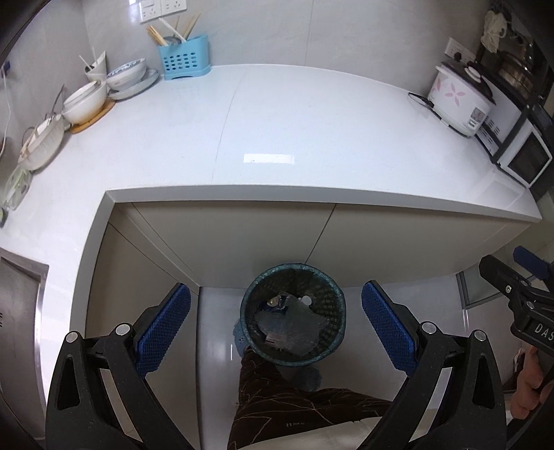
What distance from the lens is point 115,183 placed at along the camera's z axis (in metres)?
0.29

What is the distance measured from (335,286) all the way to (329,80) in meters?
0.61

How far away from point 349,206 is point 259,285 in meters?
0.33

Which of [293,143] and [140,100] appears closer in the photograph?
[293,143]

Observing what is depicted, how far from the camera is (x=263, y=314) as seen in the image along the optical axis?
2.140 feet

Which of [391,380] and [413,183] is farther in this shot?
[391,380]

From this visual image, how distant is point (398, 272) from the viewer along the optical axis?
31.60 inches

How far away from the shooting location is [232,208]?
375 mm

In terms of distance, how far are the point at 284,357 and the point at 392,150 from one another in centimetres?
57.0

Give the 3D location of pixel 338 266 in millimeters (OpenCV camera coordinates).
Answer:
(211, 128, 677)

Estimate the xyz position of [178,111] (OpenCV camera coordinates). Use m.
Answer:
(-0.220, -0.263, 0.396)

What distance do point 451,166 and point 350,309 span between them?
0.85m

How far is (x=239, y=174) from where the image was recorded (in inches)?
11.96

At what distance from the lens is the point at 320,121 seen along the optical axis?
0.39 metres

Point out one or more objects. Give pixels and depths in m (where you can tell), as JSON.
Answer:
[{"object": "cabinet doors", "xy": [242, 235], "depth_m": 0.474}, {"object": "bin", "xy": [294, 273], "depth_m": 0.599}, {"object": "sink", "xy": [17, 304]}, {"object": "bench", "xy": [277, 117], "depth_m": 0.383}, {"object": "patterned trouser leg", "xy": [277, 398], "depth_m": 0.334}, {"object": "blue utensil holder", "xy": [184, 56], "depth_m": 0.444}]

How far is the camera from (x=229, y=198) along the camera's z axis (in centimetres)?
32.0

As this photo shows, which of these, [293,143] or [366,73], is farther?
[366,73]

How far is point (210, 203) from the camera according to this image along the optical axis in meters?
0.36
